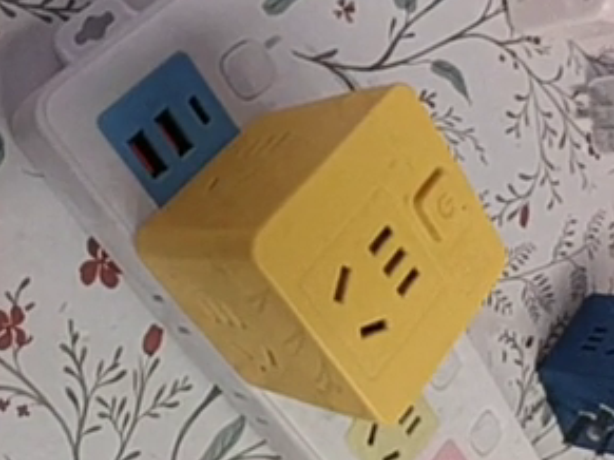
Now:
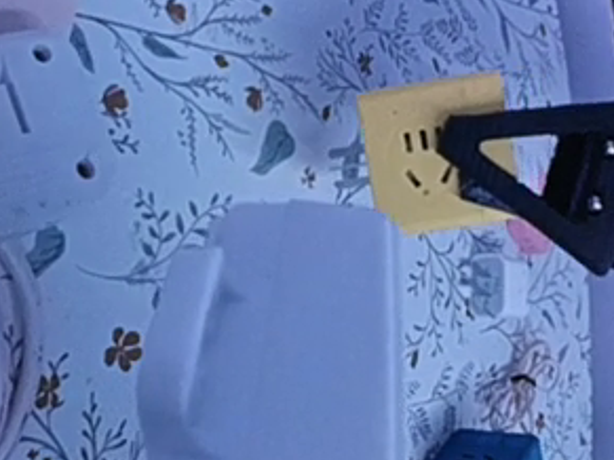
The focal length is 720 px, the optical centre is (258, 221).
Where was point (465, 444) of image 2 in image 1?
[598, 313]
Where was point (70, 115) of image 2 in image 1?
out of view
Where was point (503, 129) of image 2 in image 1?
moved
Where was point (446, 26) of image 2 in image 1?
out of view
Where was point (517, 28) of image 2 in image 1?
out of view
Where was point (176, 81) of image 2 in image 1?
out of view
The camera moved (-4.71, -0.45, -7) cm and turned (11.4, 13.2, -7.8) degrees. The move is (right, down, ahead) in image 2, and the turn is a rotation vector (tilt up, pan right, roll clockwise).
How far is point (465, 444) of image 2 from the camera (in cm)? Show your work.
Same point in image 1: (598, 313)
Lens distortion: too large to triangulate
Estimated depth ≈ 41.5 cm
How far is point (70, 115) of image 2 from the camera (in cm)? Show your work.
Same point in image 1: out of view, so can't triangulate
Estimated depth ≈ 19.4 cm
